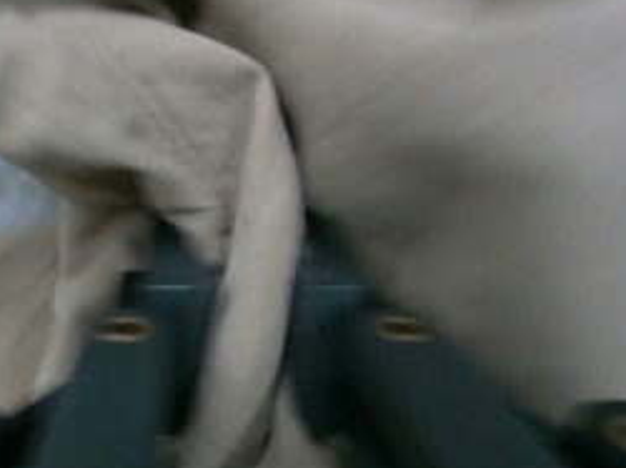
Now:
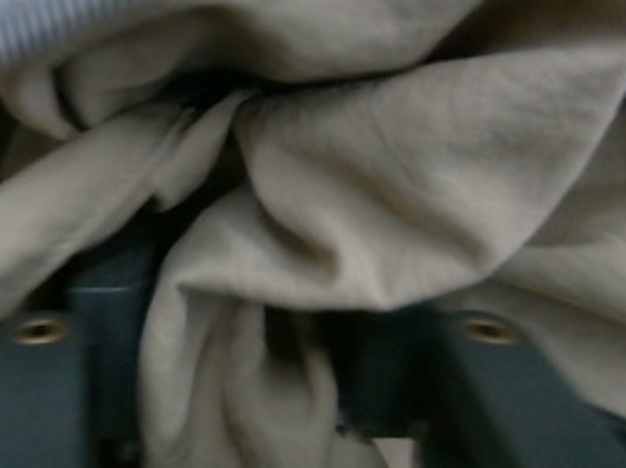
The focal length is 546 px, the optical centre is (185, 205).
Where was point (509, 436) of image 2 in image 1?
on the gripper
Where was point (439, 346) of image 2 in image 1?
on the gripper
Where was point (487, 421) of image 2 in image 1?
on the gripper
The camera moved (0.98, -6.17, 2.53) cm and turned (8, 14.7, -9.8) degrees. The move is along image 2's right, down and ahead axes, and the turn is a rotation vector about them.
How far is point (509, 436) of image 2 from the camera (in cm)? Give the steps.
Same point in image 1: it moves with the camera, so can't triangulate
Depth ≈ 5.5 cm
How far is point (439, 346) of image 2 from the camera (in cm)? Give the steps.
Same point in image 1: it moves with the camera, so can't triangulate
Depth ≈ 7.0 cm
